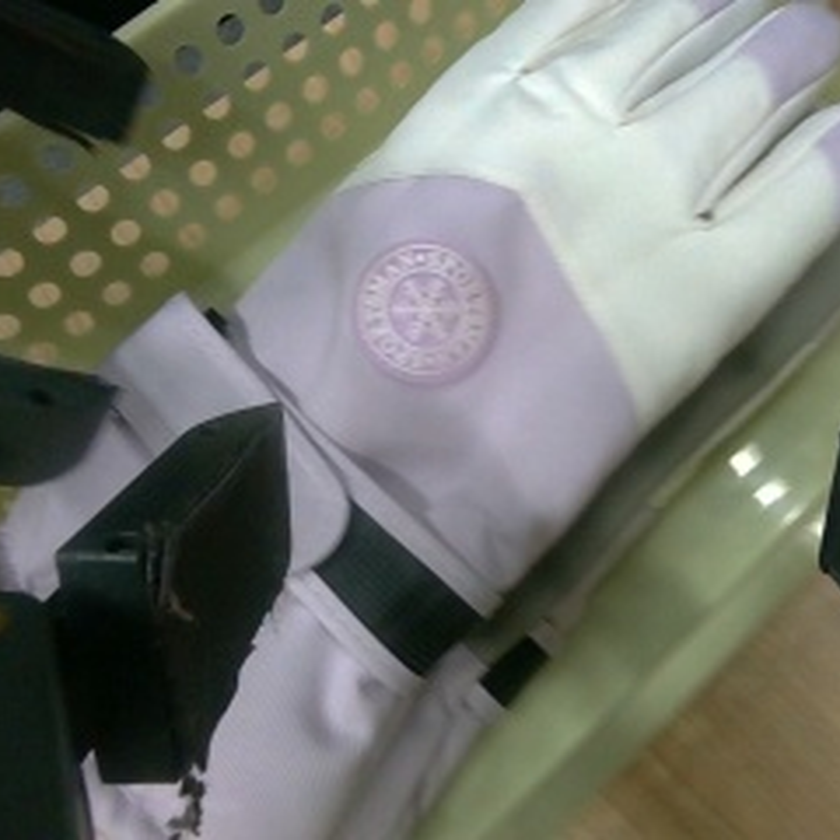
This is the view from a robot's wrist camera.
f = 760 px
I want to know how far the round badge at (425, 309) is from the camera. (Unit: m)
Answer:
0.158 metres
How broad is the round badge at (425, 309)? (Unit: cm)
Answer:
2.8 centimetres
